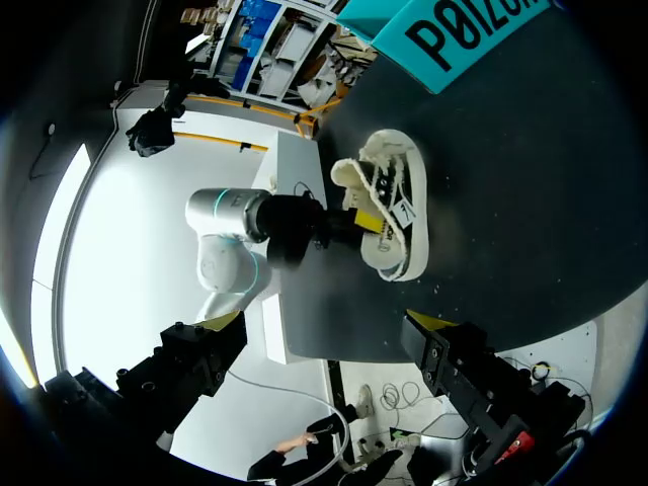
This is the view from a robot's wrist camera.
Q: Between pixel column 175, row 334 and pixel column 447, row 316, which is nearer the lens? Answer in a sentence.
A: Pixel column 175, row 334 is in front.
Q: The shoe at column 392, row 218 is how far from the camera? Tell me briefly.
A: Depth: 26.4 cm.
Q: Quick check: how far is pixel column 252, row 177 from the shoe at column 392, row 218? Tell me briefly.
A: 186.9 cm
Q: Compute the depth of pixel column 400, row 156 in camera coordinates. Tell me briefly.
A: Looks like 29.3 cm.
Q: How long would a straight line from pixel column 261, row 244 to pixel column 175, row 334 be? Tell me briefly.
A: Straight line: 63.2 cm.
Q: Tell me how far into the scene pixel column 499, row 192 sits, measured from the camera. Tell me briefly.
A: Roughly 19.6 cm.
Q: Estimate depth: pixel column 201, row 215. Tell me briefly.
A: Depth: 36.1 cm.
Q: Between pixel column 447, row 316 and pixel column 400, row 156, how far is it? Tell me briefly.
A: Close to 24.3 cm.
